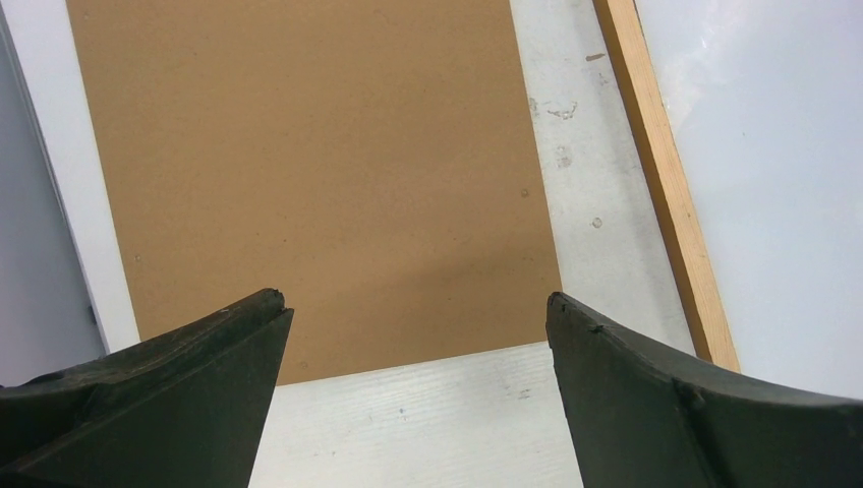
Distance between end-effector fingertips and the plain brown backing board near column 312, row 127?
1. 199 mm 2. 391 mm

1

